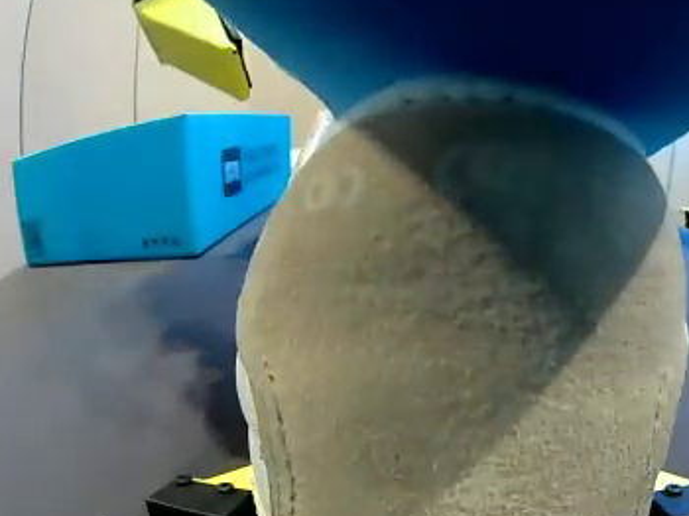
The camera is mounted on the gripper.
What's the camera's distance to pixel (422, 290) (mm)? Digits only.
48

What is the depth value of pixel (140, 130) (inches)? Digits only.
14.6

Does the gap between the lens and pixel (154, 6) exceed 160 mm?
no

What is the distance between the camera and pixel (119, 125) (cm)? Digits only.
208.6

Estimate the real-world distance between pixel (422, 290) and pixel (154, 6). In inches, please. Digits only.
4.2

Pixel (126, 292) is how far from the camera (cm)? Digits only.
33.0

